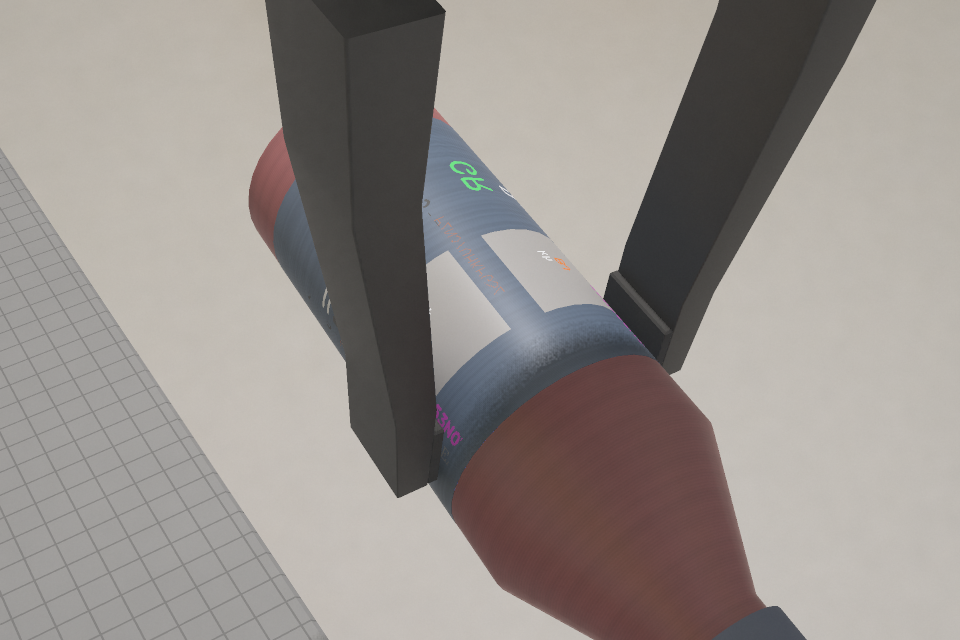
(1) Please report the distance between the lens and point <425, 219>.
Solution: roughly 27 cm
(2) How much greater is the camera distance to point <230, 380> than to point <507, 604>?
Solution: roughly 33 cm
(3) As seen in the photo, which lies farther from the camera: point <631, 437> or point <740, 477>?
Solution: point <740, 477>
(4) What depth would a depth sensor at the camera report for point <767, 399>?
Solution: roughly 187 cm
